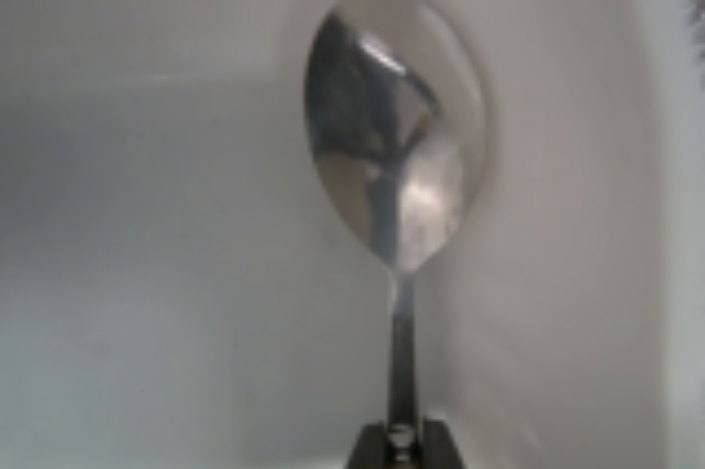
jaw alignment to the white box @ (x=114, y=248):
7.0cm left and 4.8cm up.
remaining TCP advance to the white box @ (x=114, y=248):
1.3cm.
